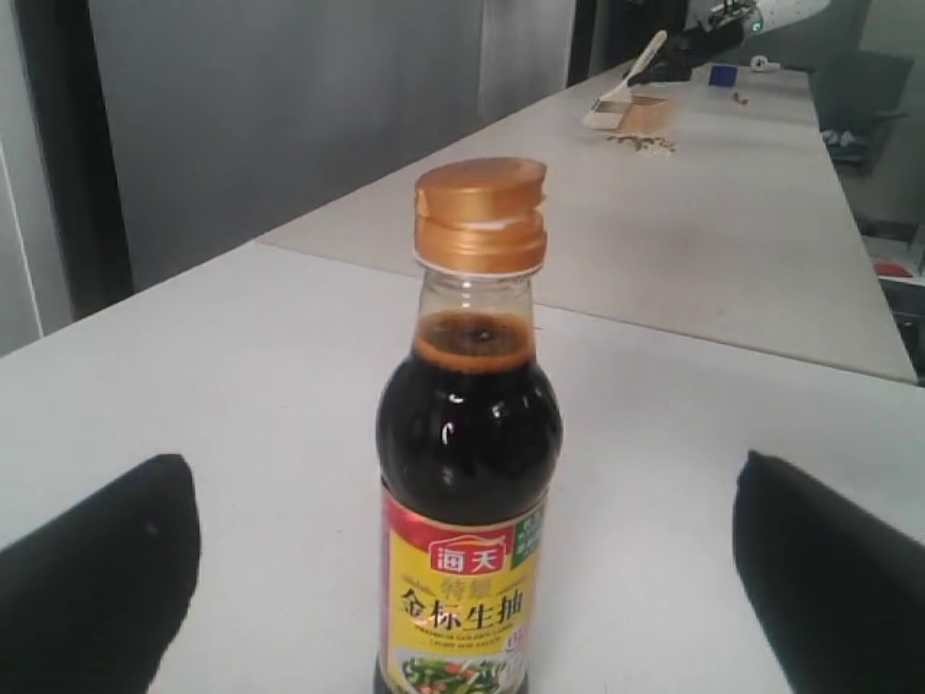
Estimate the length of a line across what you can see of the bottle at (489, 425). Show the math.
Actual span: about 6.2 cm
Endpoints: (377, 425), (561, 426)
Span in pixels = sqrt((561 - 377)^2 + (426 - 425)^2) = 184 px
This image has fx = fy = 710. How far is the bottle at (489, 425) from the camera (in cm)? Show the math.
Distance = focal length * actual span / span in pixels = 710 * 6.2 / 184 = 23.9 cm
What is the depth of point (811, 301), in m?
0.73
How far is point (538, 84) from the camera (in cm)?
229.0
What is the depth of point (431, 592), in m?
0.25
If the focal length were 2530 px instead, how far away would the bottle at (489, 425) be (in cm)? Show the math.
Distance = focal length * actual span / span in pixels = 2530 * 6.2 / 184 = 85.2 cm
